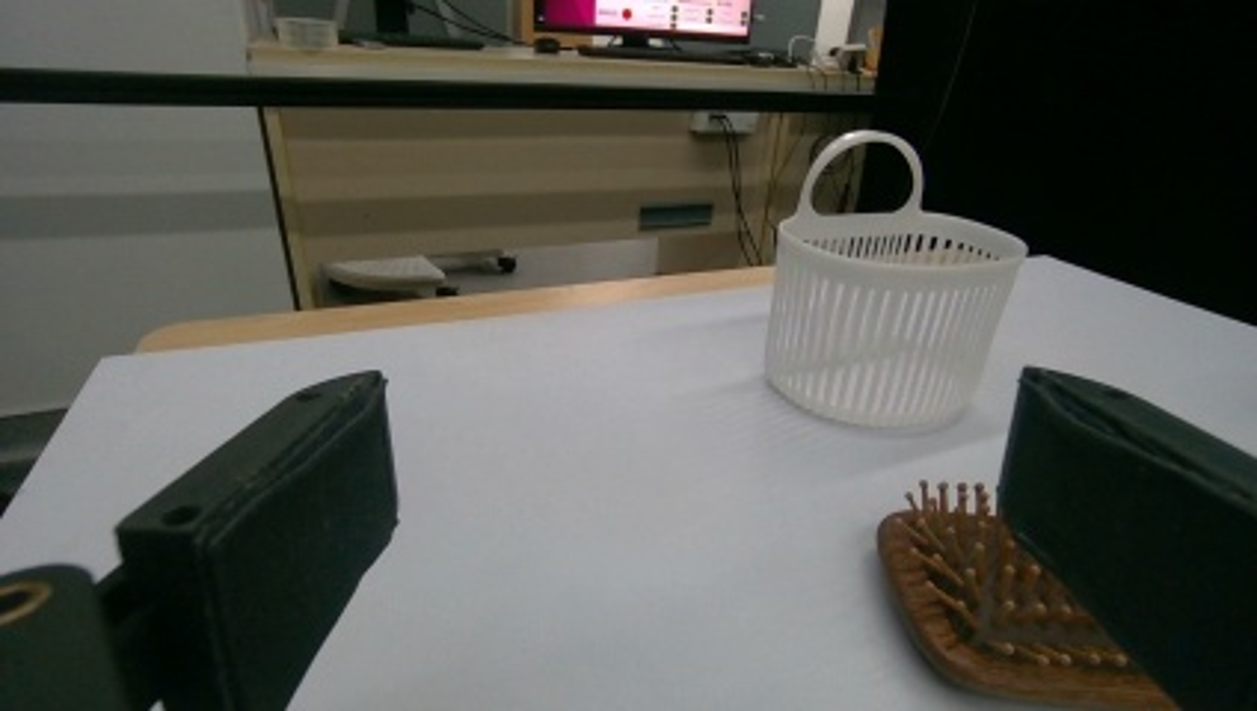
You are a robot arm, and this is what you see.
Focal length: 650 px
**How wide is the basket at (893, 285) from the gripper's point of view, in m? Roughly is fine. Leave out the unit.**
0.12

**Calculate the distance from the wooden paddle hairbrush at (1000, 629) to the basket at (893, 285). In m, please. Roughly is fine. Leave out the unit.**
0.15

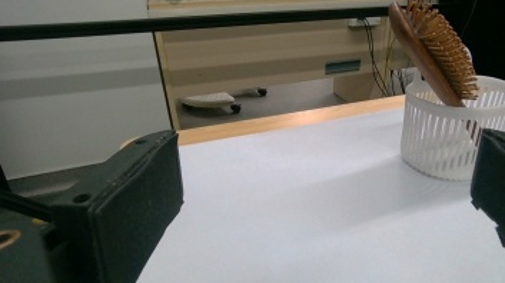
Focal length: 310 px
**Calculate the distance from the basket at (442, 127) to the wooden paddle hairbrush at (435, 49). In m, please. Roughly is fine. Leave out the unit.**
0.09

